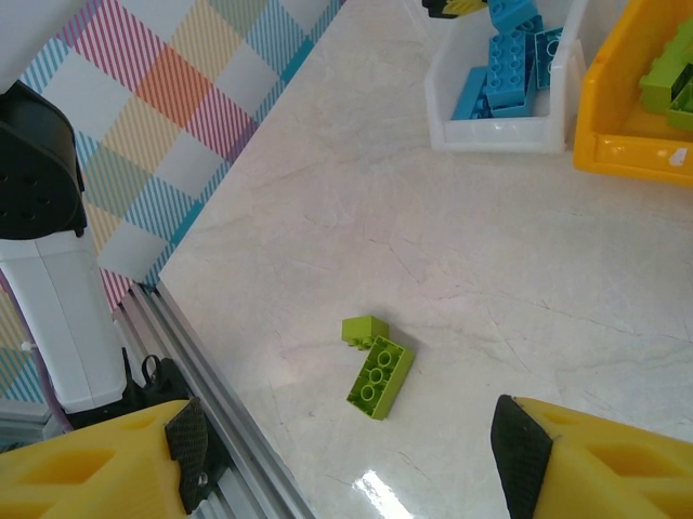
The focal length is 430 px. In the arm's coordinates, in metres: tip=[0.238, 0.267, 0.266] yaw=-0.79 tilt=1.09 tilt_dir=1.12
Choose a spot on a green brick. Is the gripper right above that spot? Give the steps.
Green brick: pixel (374, 391)
Where the gripper would land: (560, 476)
Offset right in the picture ≈ -0.126 m
Offset up in the picture ≈ 0.069 m
Picture right, in the arm's axes = (cos(yaw), sin(yaw)) = (cos(-0.79), sin(-0.79)) = (0.704, -0.710)
Picture up, in the arm's axes = (-sin(yaw), cos(yaw)) = (0.710, 0.704)
Move = offset right · picture right + offset up · picture up = -0.126 · (0.704, -0.710) + 0.069 · (0.710, 0.704) = (-0.040, 0.138) m
Goal = tip + move = (0.238, 0.267) + (-0.040, 0.138) = (0.198, 0.405) m
Length of the move = √((-0.040)² + 0.138²) = 0.144 m
Lined up (within 0.02 m)? 0.144 ≥ 0.02, so no
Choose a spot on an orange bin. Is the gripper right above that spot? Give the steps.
Orange bin: pixel (626, 141)
Where the gripper would land: (560, 476)
Offset right in the picture ≈ 0.102 m
Offset up in the picture ≈ 0.201 m
Picture right, in the arm's axes = (cos(yaw), sin(yaw)) = (cos(-0.79), sin(-0.79)) = (0.704, -0.710)
Picture up, in the arm's axes = (-sin(yaw), cos(yaw)) = (0.710, 0.704)
Move = offset right · picture right + offset up · picture up = 0.102 · (0.704, -0.710) + 0.201 · (0.710, 0.704) = (0.215, 0.069) m
Goal = tip + move = (0.238, 0.267) + (0.215, 0.069) = (0.453, 0.336) m
Length of the move = √(0.215² + 0.069²) = 0.226 m
Lined up (within 0.02 m)? 0.226 ≥ 0.02, so no
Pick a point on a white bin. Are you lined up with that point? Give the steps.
White bin: pixel (588, 21)
Where the gripper would land: (560, 476)
Offset right in the picture ≈ 0.109 m
Offset up in the picture ≈ 0.306 m
Picture right, in the arm's axes = (cos(yaw), sin(yaw)) = (cos(-0.79), sin(-0.79)) = (0.704, -0.710)
Picture up, in the arm's axes = (-sin(yaw), cos(yaw)) = (0.710, 0.704)
Move = offset right · picture right + offset up · picture up = 0.109 · (0.704, -0.710) + 0.306 · (0.710, 0.704) = (0.294, 0.138) m
Goal = tip + move = (0.238, 0.267) + (0.294, 0.138) = (0.532, 0.405) m
Length of the move = √(0.294² + 0.138²) = 0.325 m
Lined up (within 0.02 m)? 0.325 ≥ 0.02, so no
